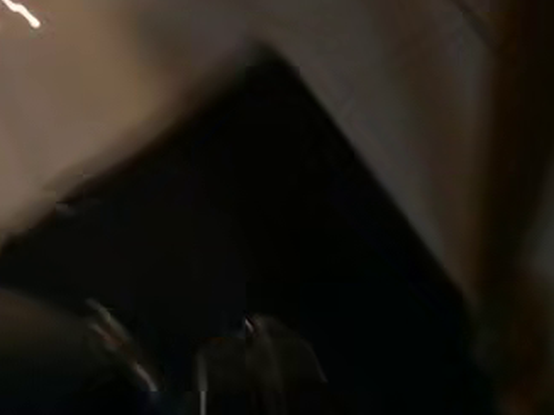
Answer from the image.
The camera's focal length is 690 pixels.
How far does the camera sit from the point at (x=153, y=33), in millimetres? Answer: It's 953 mm away.
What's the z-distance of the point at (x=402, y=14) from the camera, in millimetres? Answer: Around 880 mm.
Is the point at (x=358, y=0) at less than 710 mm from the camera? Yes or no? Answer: No
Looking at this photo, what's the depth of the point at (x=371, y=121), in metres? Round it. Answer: About 0.82 m from the camera.
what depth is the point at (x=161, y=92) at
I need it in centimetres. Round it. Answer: The camera is 90 cm from the point at (x=161, y=92).
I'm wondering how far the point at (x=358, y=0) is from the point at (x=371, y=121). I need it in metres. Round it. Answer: Somewhere around 0.18 m.
